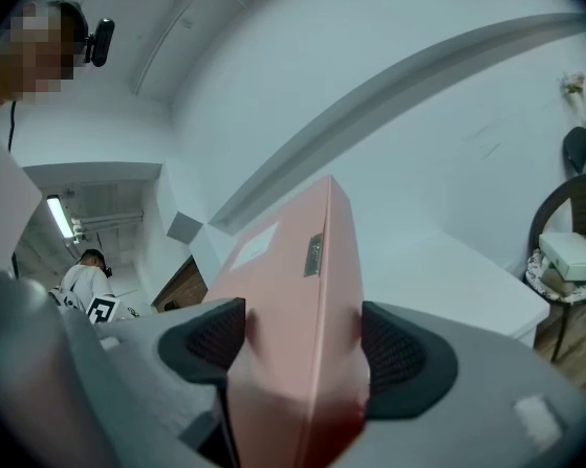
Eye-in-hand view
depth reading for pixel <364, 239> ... 30.5 inches.
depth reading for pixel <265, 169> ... 34.1 inches.
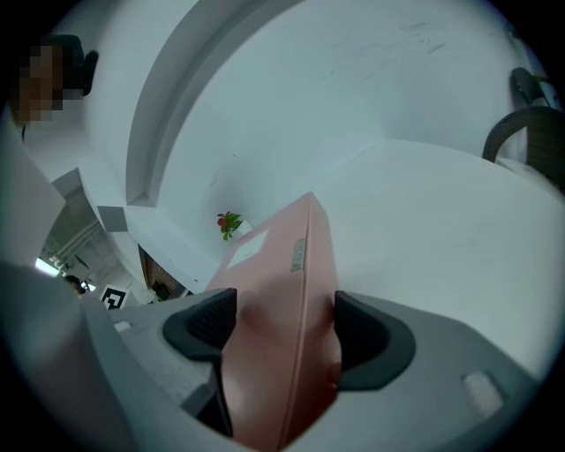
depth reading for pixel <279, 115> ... 14.4 inches.
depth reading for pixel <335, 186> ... 15.0 inches.
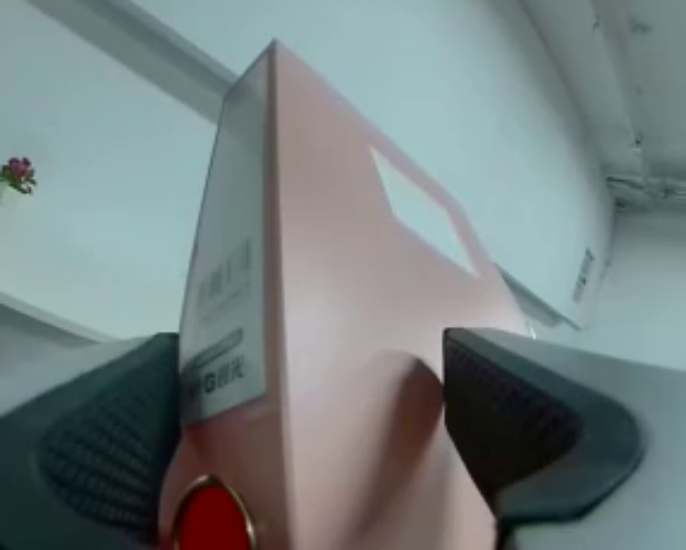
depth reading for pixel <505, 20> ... 73.3 inches.
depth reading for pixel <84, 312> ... 43.5 inches.
